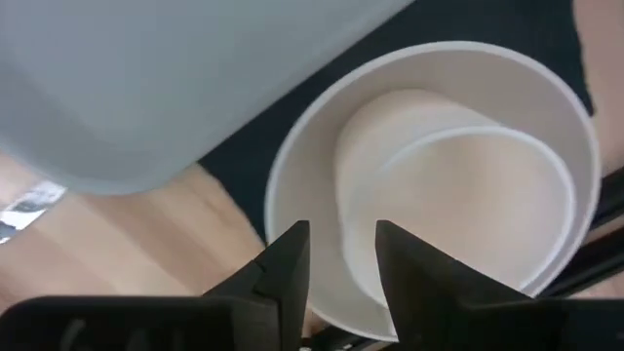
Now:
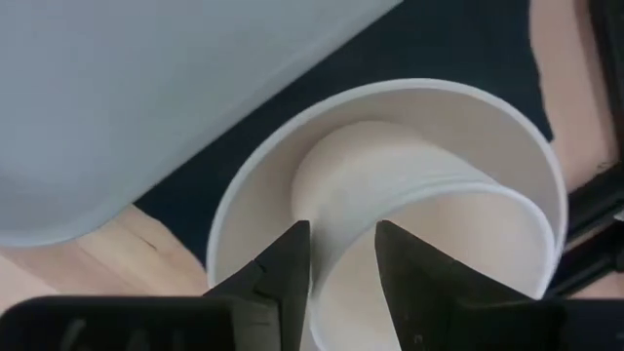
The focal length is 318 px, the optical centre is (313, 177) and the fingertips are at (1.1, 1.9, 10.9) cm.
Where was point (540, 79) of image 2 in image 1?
[582, 51]
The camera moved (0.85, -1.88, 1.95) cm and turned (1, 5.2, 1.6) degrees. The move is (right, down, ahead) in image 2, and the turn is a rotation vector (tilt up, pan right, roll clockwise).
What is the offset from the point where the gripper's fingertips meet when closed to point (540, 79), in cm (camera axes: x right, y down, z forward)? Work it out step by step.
In image 1: (582, 51)
Lens distortion: small
Without the rotation = (582, 51) rotated by (-1, -5.2, -1.6) degrees = (531, 59)
Parallax in y = 59 - 79 = -20 px
Pixels from centre = 59 - 177 = -118 px
Depth = (focal length * move down - pixels from centre * move ahead) / parallax = (318 * (-1.88) - (-118) * 1.95) / (-20) = (-597.84 - (-230.1)) / (-20) = -367.74 / (-20) = 18.4 cm
Right of the camera ≈ 13.3 cm
Down from the camera ≈ -5.7 cm
From the fingertips = (right, down, depth) - fingertips = (13.3, -5.7, 18.4) - (1.1, 1.9, 10.9) = (12.2, -7.6, 7.5) cm
Between the fingers? no
